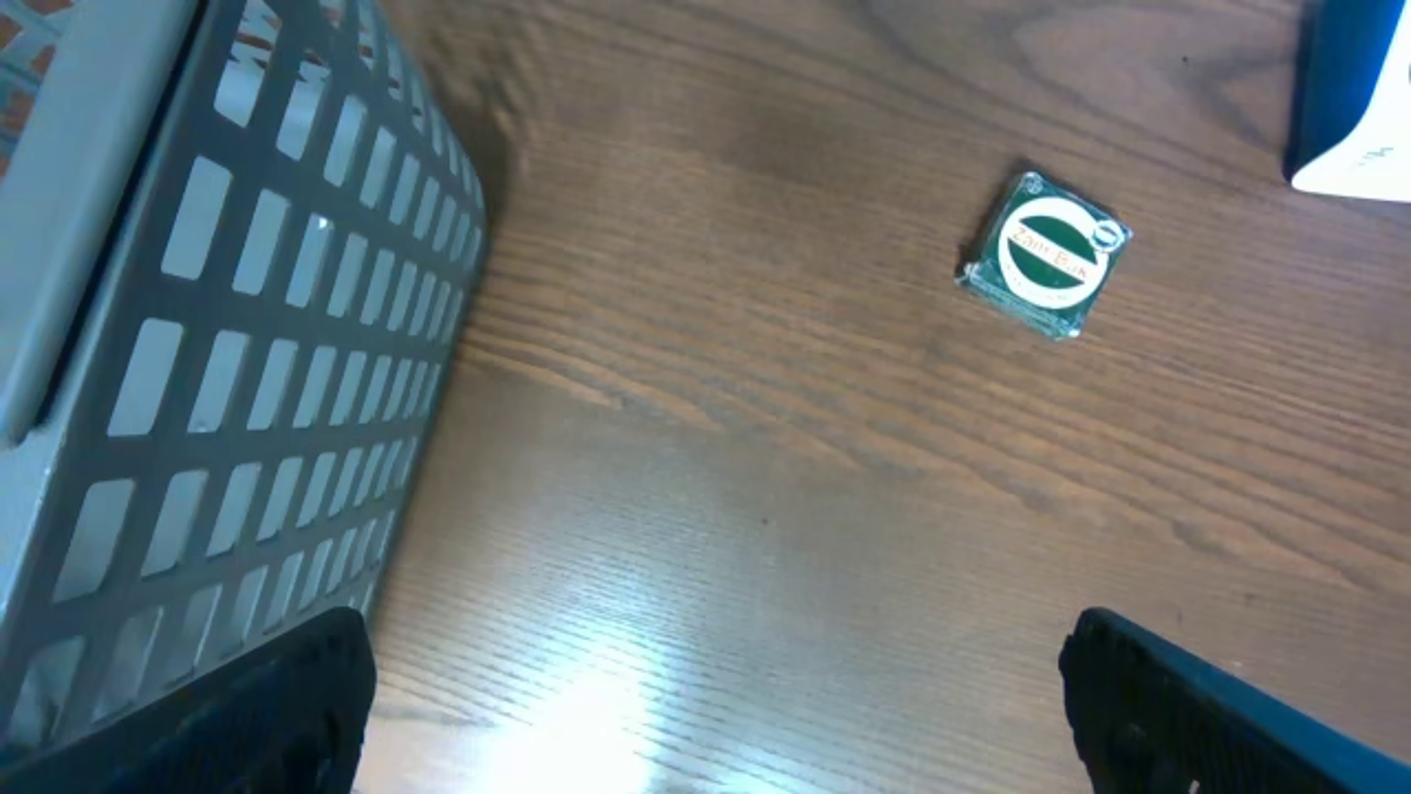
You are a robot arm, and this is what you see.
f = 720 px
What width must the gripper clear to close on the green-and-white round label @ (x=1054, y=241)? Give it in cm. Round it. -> The green-and-white round label @ (x=1054, y=241) is roughly 6 cm across.
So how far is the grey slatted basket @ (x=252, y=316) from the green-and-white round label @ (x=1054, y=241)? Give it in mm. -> In the real scene, the grey slatted basket @ (x=252, y=316) and the green-and-white round label @ (x=1054, y=241) are separated by 344 mm, point to point.
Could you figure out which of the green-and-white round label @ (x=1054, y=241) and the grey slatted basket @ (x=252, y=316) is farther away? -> Of the green-and-white round label @ (x=1054, y=241) and the grey slatted basket @ (x=252, y=316), the more remote from the camera is the green-and-white round label.
